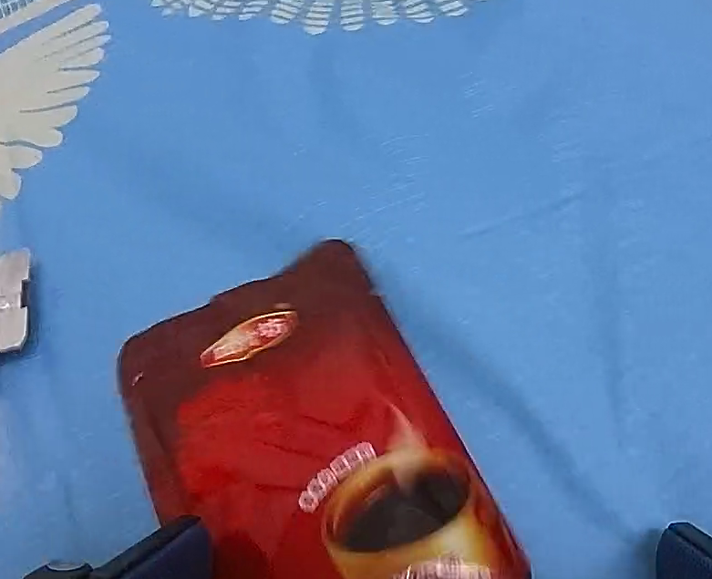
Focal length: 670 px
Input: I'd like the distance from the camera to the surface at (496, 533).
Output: Roughly 137 mm.
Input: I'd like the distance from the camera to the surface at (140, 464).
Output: Roughly 170 mm.
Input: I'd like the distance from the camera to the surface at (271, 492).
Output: Roughly 147 mm.
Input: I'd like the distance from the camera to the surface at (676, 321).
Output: Roughly 165 mm.
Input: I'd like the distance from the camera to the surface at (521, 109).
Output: Roughly 227 mm.
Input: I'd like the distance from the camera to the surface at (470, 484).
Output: Roughly 143 mm.
